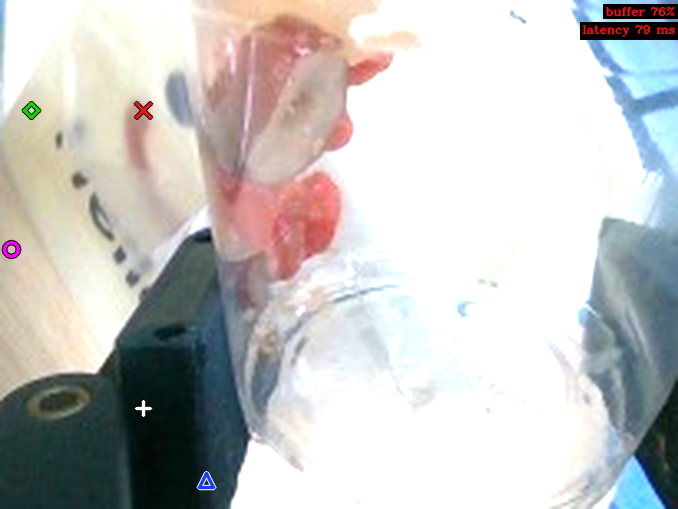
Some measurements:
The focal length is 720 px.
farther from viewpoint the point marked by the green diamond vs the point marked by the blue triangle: the point marked by the green diamond
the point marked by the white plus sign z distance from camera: 7 cm
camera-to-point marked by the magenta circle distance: 25 cm
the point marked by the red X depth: 19 cm
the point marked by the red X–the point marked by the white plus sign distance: 13 cm
